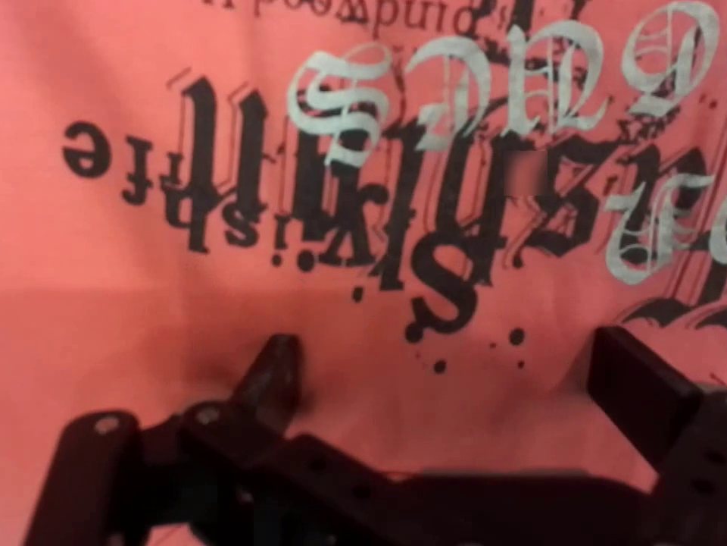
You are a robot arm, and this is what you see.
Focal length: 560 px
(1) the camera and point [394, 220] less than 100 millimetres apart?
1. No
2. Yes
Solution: 1.
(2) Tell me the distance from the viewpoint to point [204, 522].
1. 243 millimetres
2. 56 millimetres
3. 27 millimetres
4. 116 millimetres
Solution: 4.
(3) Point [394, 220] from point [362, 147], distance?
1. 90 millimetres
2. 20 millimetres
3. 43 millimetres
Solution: 2.
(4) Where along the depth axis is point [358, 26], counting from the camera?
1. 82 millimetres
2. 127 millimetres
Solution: 2.
